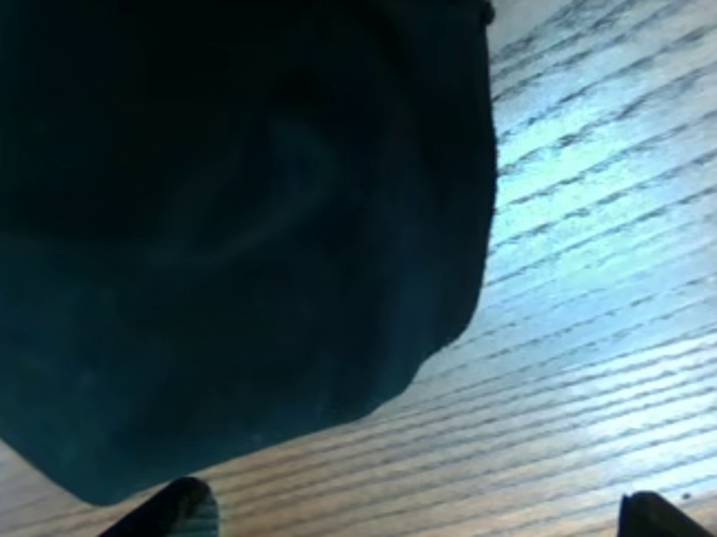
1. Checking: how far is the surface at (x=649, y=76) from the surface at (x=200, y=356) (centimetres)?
Approx. 9.1 cm.
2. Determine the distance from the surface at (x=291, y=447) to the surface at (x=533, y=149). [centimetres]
Approx. 9.8 cm.
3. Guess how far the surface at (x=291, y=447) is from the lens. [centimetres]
Approx. 18.3 cm.
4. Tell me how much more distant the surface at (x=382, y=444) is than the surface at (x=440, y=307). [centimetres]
Approx. 4.3 cm.
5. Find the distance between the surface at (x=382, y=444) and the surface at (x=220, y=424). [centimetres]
Approx. 5.7 cm.
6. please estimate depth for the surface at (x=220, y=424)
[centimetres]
Approx. 13.5 cm.
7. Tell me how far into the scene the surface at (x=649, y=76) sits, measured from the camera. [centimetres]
Approx. 12.0 cm.
